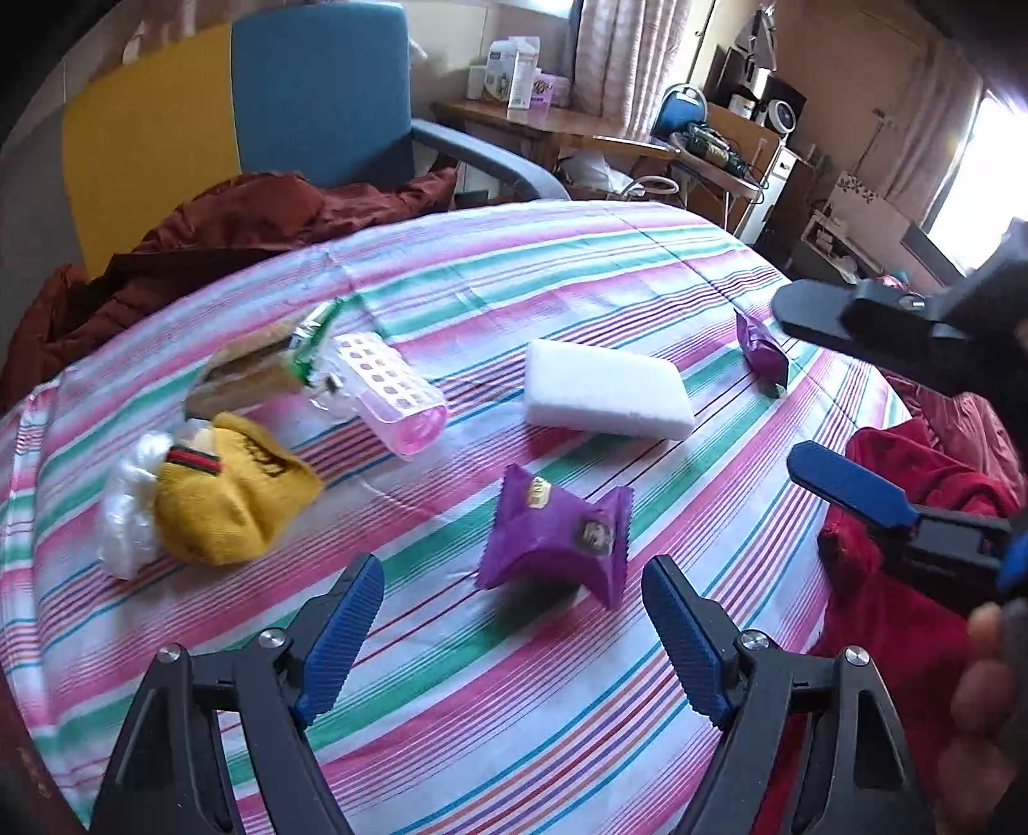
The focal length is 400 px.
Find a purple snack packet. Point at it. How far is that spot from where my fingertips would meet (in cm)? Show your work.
Where the fingertips would meet: at (510, 552), depth ≈ 13.1 cm
Purple snack packet: at (547, 532), depth ≈ 14.8 cm
Ahead = object depth - fingertip depth = 14.8 - 13.1 = 1.7 cm
Right of the fingertips ≈ 1.4 cm
Down from the fingertips ≈ -0.3 cm
Straight-line distance = sqrt(ahead^2 + right^2 + down^2) = sqrt(1.7^2 + 1.4^2 + (-0.3)^2) = 2.2 cm
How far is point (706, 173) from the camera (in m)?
1.131
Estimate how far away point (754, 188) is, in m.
1.094
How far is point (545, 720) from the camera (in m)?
0.132
